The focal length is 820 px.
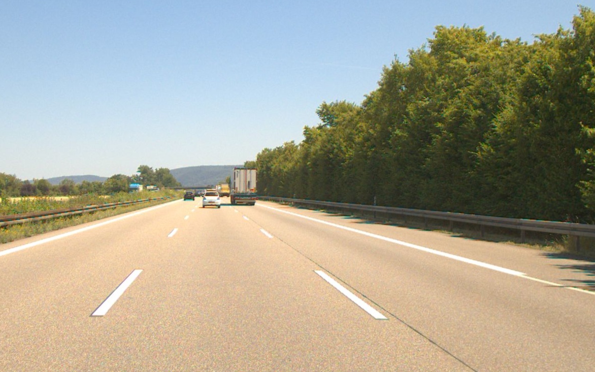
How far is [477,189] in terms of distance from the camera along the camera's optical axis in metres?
34.7

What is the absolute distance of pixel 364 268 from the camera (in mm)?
16670

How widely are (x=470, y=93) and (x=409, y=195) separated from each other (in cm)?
980

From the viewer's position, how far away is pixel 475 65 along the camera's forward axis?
40115 millimetres

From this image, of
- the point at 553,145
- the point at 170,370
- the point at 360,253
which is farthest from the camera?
the point at 553,145

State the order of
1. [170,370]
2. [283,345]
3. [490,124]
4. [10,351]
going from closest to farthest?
[170,370] < [10,351] < [283,345] < [490,124]

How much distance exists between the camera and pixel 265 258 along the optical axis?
18780mm

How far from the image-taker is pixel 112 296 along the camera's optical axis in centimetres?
1161

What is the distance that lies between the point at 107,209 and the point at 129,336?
44.0 m

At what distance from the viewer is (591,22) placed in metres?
27.1

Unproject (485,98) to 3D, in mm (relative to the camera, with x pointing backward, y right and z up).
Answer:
(-34981, 7812, 3486)

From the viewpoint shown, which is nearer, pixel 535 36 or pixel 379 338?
pixel 379 338

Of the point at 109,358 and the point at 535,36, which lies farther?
the point at 535,36

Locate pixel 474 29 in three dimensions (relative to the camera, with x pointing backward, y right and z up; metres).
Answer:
(-43.98, 9.29, 7.85)

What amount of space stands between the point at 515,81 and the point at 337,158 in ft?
143

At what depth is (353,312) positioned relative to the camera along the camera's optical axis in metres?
10.6

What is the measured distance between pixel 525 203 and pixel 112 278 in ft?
65.1

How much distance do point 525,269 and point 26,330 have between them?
11.2m

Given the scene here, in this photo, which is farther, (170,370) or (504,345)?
(504,345)

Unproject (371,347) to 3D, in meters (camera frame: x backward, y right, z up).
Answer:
(-8.25, 0.73, -1.53)

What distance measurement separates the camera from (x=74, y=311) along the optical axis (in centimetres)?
1011

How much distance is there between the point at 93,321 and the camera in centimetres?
949

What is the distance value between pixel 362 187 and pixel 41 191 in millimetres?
28836
